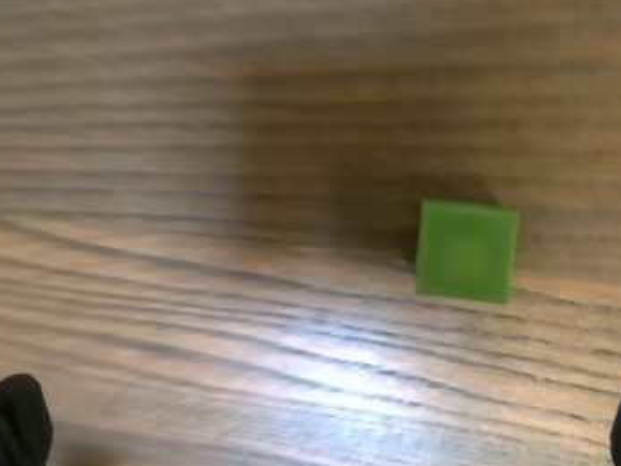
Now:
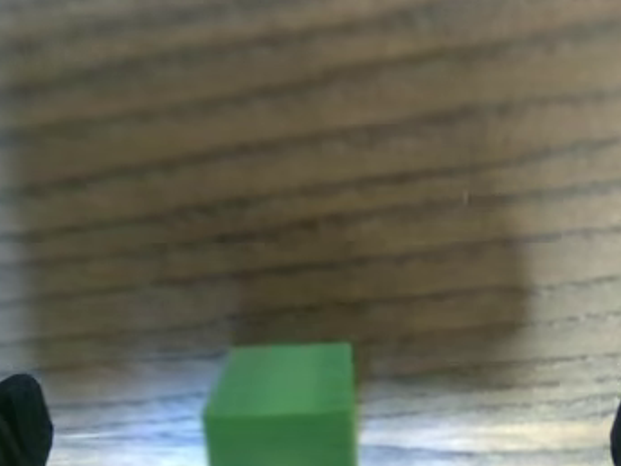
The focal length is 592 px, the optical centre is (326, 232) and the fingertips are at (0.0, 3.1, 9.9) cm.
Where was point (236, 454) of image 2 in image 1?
[438, 234]
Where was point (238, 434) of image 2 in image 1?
[442, 222]
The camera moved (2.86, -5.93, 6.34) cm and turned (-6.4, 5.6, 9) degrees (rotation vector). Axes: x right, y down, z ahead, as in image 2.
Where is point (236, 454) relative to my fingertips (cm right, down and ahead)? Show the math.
Same point in image 1: (438, 234)
Lens distortion: small
Corrected for the turn = (438, 234) rotated by (6.4, -5.6, -9) degrees = (374, 155)
Parallax in y = 155 - 454 = -299 px
Pixels from centre = 155 - 232 = -77 px
Depth = (focal length * move down - pixels from centre * move ahead) / parallax = (592 * (-5.93) - (-77) * 6.34) / (-299) = (-3510.56 - (-488.18)) / (-299) = -3022.38 / (-299) = 10.1 cm
Right of the camera = (x - centre x) * depth / focal length = (236 - 326) * 10.1 / 592 = -1.5 cm
Down from the camera = (y - centre y) * depth / focal length = (454 - 232) * 10.1 / 592 = 3.8 cm
Offset = (right, down, depth) - fingertips = (-1.5, 3.8, 10.1) - (0.0, 3.1, 9.9) = (-1.5, 0.7, 0.2) cm
Would closing now pinch that exact spot? yes
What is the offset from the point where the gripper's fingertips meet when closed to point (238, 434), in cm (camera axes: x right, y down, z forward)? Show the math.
Same point in image 1: (442, 222)
Lens distortion: small
Corrected for the turn = (442, 222) rotated by (6.4, -5.6, -9) degrees = (376, 143)
Parallax in y = 143 - 434 = -291 px
Pixels from centre = 143 - 232 = -89 px
Depth = (focal length * move down - pixels from centre * move ahead) / parallax = (592 * (-5.93) - (-89) * 6.34) / (-291) = (-3510.56 - (-564.26)) / (-291) = -2946.3 / (-291) = 10.1 cm
Right of the camera = (x - centre x) * depth / focal length = (238 - 326) * 10.1 / 592 = -1.5 cm
Down from the camera = (y - centre y) * depth / focal length = (434 - 232) * 10.1 / 592 = 3.4 cm
Offset = (right, down, depth) - fingertips = (-1.5, 3.4, 10.1) - (0.0, 3.1, 9.9) = (-1.5, 0.3, 0.2) cm
Would closing now pinch that exact spot? yes
